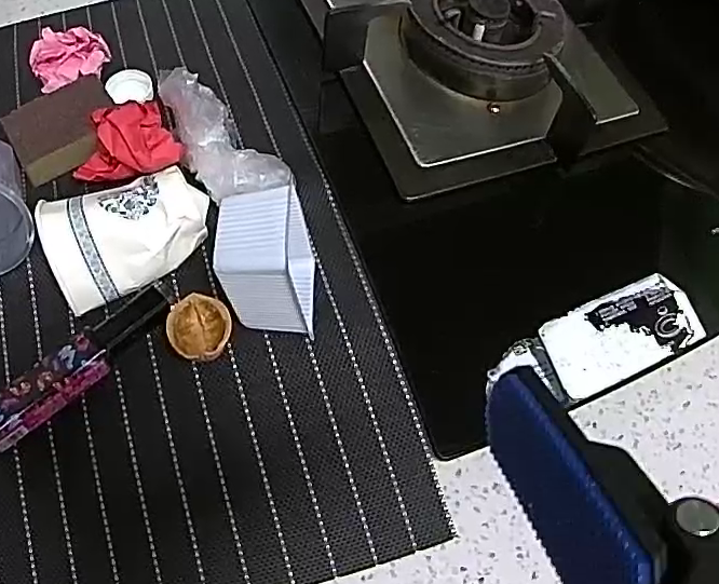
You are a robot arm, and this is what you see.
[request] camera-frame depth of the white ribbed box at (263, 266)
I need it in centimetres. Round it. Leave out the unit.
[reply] 29
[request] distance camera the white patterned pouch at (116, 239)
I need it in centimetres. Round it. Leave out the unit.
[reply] 33
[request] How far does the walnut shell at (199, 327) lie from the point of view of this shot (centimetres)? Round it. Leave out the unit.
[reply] 33
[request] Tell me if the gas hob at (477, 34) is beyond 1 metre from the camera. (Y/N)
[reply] N
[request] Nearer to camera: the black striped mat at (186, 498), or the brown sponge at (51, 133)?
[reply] black striped mat
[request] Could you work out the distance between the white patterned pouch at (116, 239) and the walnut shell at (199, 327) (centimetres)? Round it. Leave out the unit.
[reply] 6
